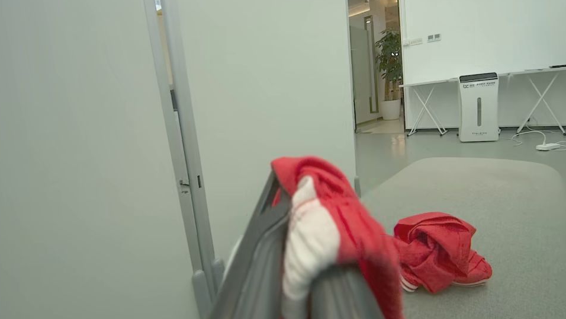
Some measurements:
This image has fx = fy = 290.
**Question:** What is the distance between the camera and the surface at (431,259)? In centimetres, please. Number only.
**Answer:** 43.2

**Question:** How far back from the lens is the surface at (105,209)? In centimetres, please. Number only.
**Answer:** 63.5

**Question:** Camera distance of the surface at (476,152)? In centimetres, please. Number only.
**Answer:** 266.3

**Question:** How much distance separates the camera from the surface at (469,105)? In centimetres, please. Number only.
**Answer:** 290.7

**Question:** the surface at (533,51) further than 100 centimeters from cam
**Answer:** Yes.

